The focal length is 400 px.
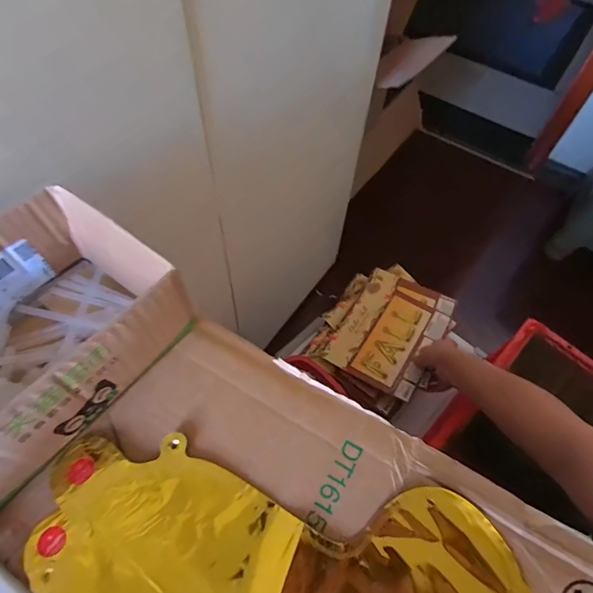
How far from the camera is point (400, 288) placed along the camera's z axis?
75.9cm

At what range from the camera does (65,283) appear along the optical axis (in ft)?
1.03

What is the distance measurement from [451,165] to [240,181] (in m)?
1.15

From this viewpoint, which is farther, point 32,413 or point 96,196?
point 96,196

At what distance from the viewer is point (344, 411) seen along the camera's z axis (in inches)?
10.95

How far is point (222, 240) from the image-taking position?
725mm

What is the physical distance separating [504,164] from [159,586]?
1.87 m

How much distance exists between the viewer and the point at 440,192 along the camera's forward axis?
5.260 ft

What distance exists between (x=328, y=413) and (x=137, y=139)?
0.59 meters

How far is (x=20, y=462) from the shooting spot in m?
0.23

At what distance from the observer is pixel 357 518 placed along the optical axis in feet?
0.79

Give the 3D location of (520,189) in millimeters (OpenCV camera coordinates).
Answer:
(948, -450, 1674)

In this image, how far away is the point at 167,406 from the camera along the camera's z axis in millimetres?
280

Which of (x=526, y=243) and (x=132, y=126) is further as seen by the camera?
(x=526, y=243)

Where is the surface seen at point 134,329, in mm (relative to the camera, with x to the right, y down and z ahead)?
(-99, 21, 244)

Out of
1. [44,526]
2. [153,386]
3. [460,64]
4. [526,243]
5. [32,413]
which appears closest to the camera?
[32,413]

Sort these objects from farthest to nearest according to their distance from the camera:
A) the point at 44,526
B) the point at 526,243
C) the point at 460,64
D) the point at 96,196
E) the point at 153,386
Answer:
1. the point at 460,64
2. the point at 526,243
3. the point at 96,196
4. the point at 153,386
5. the point at 44,526

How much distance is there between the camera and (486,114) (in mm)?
2097

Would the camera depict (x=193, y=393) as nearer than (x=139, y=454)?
No

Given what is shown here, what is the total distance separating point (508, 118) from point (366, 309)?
1.89 m

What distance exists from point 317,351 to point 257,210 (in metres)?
0.27

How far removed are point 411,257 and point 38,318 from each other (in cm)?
161.8

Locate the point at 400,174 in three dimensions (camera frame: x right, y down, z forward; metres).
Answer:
(0.424, -0.493, 1.614)
